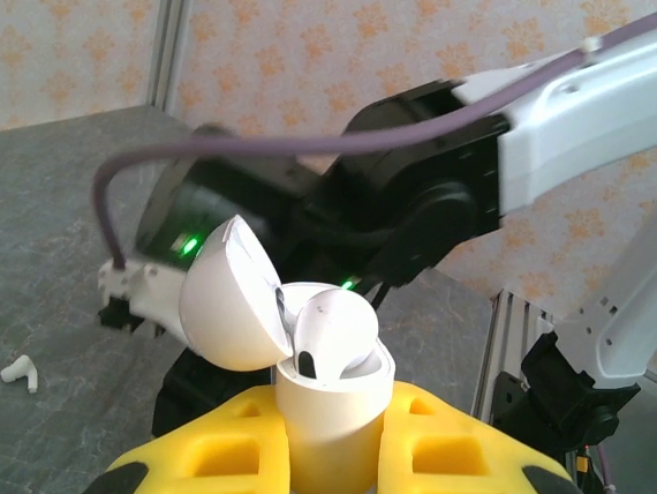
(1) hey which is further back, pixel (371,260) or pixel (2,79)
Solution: pixel (2,79)
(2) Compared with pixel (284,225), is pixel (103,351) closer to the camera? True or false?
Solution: false
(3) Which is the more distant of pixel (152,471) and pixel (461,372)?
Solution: pixel (461,372)
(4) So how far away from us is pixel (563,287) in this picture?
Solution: 28.4 inches
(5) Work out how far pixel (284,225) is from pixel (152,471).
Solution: 6.3 inches
